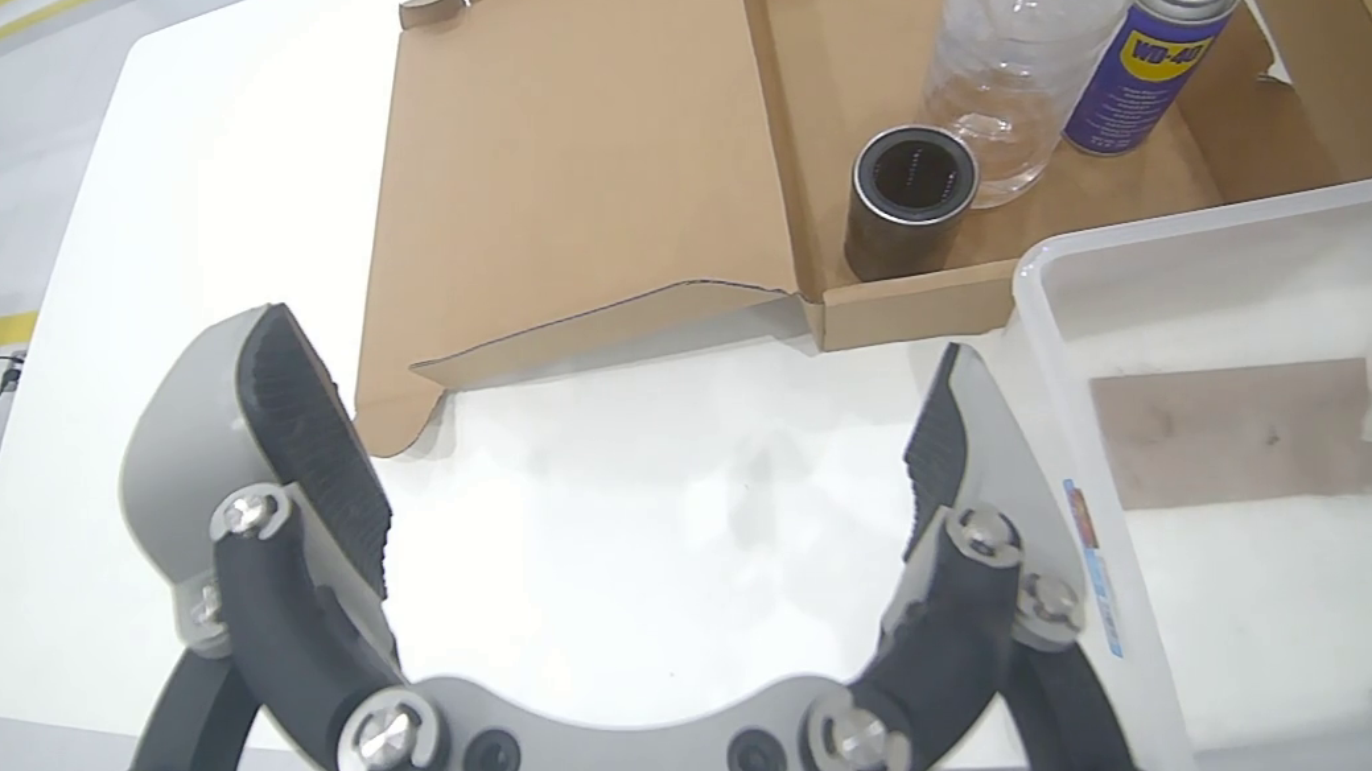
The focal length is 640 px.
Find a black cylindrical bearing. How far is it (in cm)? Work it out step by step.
Pixel: (905, 219)
Edges: (851, 199), (964, 214)
Apparent size = sqrt((964 - 851)**2 + (214 - 199)**2) = 114 px
Physical size ~ 4.5 cm
Distance from the camera = focal length * physical size / apparent size = 640 * 4.5 / 114 = 25.3 cm
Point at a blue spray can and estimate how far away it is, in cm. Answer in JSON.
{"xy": [1149, 53], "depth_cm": 25.5}
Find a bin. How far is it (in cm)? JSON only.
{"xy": [1059, 276], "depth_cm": 23.0}
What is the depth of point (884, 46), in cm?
37.8
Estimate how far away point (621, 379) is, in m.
0.346
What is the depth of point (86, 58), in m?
2.336
